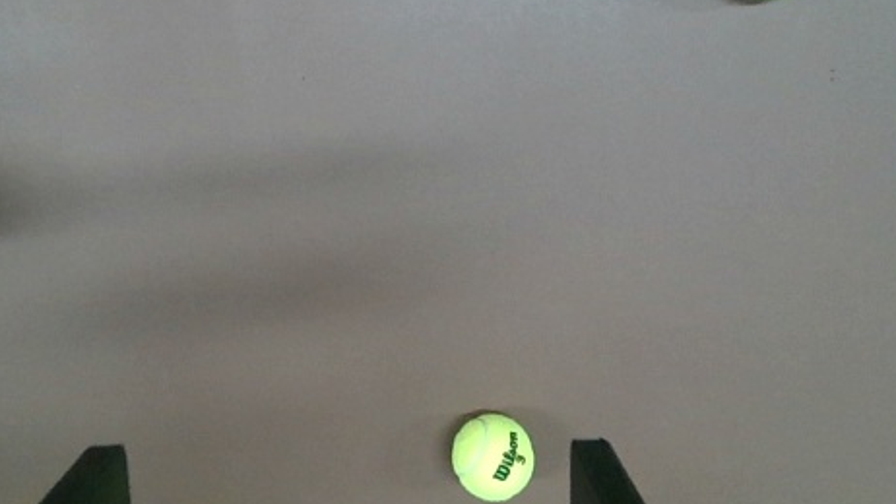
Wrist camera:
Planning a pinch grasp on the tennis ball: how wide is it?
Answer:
~6.9 cm
